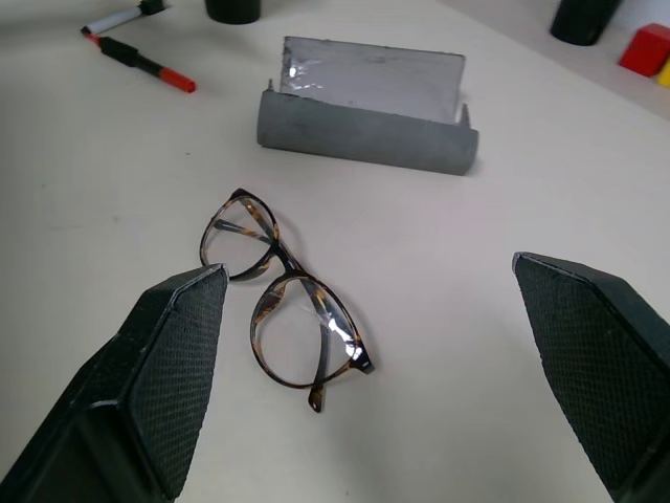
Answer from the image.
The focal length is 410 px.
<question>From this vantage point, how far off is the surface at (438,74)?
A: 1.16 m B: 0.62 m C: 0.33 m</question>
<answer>C</answer>
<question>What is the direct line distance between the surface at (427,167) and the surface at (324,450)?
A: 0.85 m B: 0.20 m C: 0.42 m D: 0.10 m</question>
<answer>B</answer>
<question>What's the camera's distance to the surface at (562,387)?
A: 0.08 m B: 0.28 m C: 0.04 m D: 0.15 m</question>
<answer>A</answer>
